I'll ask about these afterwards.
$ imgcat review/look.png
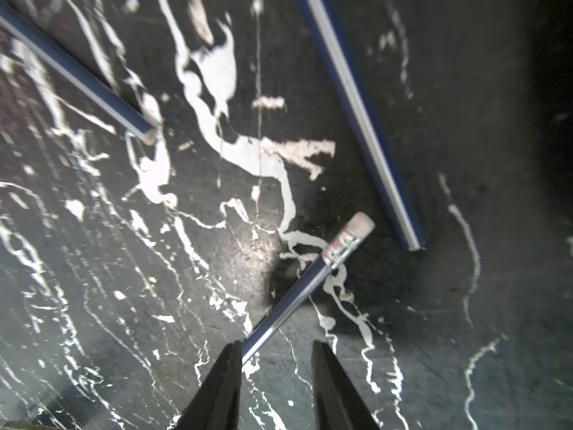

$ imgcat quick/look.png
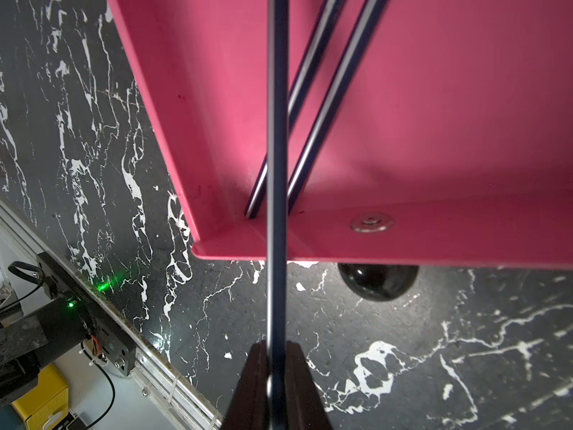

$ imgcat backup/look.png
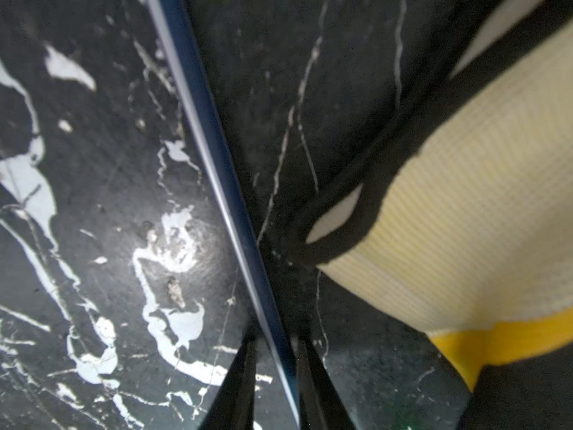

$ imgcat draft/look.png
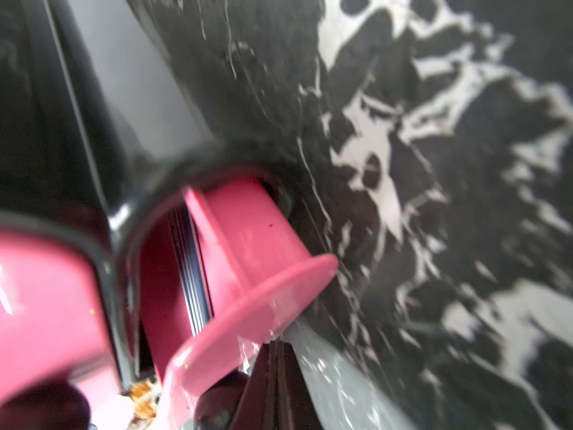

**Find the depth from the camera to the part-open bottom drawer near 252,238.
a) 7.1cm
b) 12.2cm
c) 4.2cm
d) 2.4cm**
a

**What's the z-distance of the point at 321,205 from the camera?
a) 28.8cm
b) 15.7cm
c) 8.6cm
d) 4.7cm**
c

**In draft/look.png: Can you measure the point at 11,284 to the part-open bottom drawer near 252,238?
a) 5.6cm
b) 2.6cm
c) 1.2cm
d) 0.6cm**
a

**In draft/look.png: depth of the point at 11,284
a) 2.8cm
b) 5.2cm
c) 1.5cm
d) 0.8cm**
b

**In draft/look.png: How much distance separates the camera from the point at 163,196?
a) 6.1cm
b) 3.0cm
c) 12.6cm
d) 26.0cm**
a

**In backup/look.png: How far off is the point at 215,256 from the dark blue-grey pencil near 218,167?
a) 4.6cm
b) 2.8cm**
b

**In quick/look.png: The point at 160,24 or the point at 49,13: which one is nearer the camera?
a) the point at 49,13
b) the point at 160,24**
b

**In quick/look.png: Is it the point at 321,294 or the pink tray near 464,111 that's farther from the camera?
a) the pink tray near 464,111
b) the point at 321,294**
b

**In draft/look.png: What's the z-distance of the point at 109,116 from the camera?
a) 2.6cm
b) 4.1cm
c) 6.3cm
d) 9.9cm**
c

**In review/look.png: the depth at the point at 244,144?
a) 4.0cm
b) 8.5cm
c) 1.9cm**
b

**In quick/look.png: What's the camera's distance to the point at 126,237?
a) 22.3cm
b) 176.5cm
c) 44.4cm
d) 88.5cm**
a

